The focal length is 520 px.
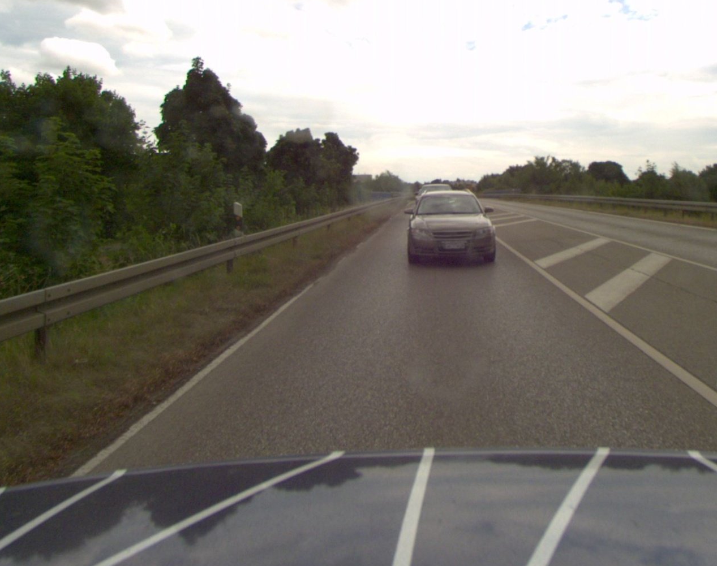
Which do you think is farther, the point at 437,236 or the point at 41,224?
the point at 437,236

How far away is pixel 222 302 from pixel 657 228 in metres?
14.4

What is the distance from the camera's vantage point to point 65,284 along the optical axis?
300 inches

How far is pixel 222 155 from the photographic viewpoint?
1035 inches

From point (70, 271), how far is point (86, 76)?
27.2 m

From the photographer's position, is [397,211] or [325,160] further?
[325,160]

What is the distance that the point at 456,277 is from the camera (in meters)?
9.15

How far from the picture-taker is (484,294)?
771 cm

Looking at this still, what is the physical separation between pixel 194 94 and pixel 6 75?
1148 cm

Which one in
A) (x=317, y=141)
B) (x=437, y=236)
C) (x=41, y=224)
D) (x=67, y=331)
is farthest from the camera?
(x=317, y=141)

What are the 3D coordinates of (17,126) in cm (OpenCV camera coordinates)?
(-1618, -767, 2641)

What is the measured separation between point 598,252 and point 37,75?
2890 centimetres

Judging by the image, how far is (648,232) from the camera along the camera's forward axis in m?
14.8

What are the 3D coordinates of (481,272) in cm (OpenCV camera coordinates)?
(236, -19, 954)

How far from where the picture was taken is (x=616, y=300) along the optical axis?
6868 mm

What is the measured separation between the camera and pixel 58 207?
7.97m

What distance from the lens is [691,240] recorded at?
41.3ft

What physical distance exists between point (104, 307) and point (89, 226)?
3.35 metres

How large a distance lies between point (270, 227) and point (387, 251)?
4.16m

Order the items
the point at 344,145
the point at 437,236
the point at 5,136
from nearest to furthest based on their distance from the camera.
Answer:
the point at 437,236, the point at 5,136, the point at 344,145

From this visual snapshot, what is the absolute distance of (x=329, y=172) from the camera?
170ft

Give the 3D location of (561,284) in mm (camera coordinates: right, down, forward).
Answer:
(3298, 47, 8087)

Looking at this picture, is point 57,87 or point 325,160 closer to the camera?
point 57,87
